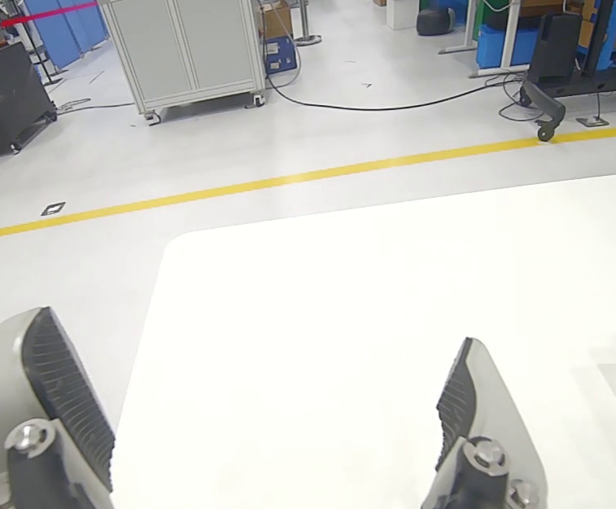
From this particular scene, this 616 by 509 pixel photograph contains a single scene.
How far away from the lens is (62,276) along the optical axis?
5.514ft

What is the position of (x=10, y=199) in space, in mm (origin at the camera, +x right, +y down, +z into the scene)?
(-1945, -382, 2437)

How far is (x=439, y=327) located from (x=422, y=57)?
354.6 centimetres

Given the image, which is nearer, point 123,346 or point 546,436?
point 546,436

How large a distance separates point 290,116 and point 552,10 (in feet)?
5.653

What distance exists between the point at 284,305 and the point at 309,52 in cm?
417.0

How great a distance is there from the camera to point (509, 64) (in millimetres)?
2816

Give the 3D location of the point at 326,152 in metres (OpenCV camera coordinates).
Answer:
(0.098, -0.549, 2.272)

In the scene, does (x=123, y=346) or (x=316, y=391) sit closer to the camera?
(x=316, y=391)

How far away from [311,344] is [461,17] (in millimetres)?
4593

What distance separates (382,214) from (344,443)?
28.2 cm

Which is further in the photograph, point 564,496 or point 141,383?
point 141,383

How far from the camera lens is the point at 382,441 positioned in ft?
0.841

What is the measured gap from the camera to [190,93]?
3.013m

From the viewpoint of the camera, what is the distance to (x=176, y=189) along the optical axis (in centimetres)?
218.0

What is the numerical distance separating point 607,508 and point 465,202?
0.331 metres

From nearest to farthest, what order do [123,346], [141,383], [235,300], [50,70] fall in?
1. [141,383]
2. [235,300]
3. [123,346]
4. [50,70]

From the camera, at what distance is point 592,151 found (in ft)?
6.279

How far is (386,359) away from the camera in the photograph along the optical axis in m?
0.311

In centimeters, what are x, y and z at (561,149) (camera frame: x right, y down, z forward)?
(117.5, -48.0, 196.1)

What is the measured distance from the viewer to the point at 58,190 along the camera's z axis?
7.970ft

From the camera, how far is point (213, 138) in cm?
269.6

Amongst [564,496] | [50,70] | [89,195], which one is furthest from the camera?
[50,70]
